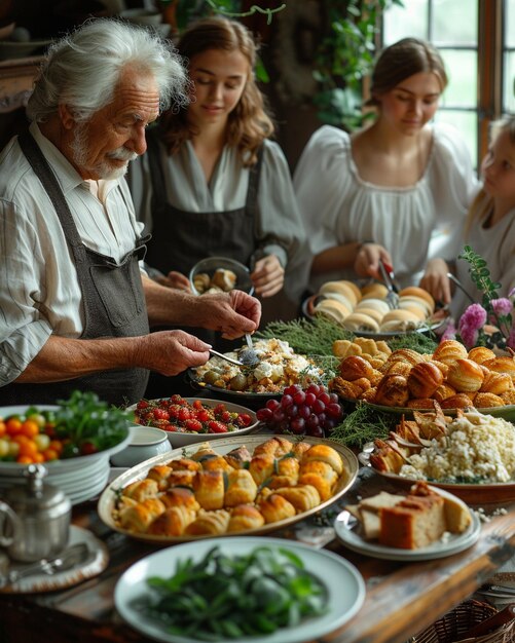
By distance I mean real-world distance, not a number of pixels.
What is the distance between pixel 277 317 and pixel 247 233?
4.45 feet

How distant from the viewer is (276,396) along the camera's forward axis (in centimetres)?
265

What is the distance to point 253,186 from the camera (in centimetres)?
397

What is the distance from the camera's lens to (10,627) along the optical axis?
1.80 metres

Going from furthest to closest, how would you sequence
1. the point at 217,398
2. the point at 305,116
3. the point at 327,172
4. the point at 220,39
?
the point at 305,116 → the point at 327,172 → the point at 220,39 → the point at 217,398

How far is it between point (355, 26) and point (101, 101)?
322 cm

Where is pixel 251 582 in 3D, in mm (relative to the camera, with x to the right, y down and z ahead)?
(-10, 421, 1445)

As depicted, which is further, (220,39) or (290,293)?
(290,293)

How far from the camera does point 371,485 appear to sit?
2.10 metres

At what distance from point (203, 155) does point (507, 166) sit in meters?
1.29

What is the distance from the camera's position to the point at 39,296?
2.45m

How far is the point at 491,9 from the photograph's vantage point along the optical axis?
16.2 ft

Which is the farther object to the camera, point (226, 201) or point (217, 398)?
point (226, 201)

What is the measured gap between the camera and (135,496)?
6.20 feet

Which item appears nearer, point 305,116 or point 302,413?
point 302,413

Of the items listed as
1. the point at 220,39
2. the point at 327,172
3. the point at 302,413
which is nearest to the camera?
the point at 302,413

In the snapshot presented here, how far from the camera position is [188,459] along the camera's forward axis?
206cm

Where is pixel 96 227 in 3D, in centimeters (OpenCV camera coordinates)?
(-48, -28, 267)

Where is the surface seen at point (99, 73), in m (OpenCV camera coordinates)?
(-0.43, -0.68, 2.45)

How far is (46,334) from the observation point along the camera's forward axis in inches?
95.0

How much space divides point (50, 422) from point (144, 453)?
0.37 metres

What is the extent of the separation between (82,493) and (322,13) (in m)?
4.34

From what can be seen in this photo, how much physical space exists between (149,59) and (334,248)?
6.46ft
